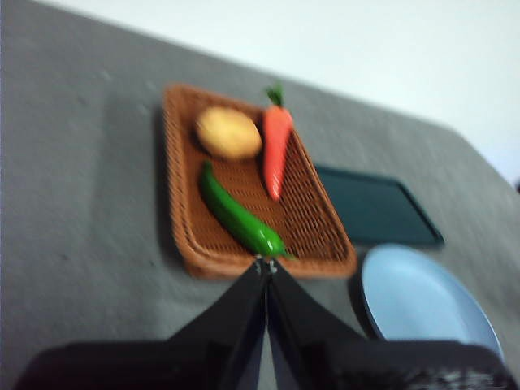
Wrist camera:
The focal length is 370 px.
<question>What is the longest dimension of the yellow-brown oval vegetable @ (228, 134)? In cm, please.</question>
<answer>Around 9.0 cm, longest side.</answer>
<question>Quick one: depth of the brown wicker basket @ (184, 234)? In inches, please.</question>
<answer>The depth is 12.0 in.</answer>
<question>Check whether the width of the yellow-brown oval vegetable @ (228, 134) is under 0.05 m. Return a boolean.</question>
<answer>false</answer>
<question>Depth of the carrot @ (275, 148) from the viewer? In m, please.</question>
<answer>About 0.487 m from the camera.</answer>
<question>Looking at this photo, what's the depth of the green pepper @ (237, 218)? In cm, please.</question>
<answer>About 38.2 cm from the camera.</answer>
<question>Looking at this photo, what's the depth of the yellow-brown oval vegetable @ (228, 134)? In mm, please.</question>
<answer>I'd estimate 450 mm.</answer>
